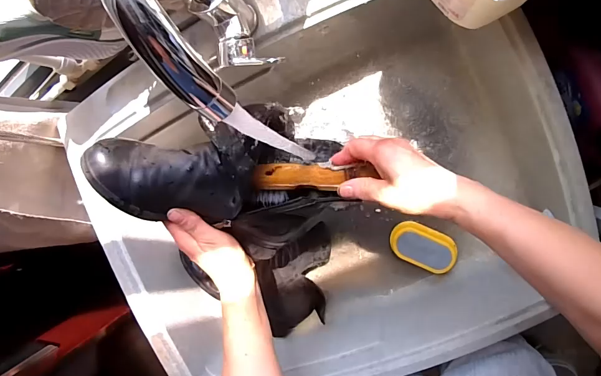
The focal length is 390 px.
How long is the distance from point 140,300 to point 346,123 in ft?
1.469

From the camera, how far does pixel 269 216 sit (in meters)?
0.392

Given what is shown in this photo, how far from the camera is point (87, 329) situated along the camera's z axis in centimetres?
49.8

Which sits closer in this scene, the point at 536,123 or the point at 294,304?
the point at 536,123

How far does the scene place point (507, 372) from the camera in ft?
1.450

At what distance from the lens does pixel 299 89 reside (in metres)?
0.639

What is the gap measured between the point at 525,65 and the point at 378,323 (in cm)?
43.7

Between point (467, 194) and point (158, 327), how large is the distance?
0.486 meters

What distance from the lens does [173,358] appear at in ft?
1.789

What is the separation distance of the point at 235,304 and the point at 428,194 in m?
0.232

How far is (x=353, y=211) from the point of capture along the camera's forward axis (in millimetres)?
643

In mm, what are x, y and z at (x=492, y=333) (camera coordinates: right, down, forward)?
(260, 192, 443)

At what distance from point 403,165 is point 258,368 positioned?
0.257 m

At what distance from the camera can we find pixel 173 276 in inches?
24.43

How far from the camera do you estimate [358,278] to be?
26.56 inches

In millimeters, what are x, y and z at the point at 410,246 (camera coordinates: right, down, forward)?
(175, 91, 589)

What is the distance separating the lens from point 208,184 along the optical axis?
375mm

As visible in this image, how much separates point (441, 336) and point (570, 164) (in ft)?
0.951

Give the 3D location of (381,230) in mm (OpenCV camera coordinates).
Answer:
(138, 71, 641)
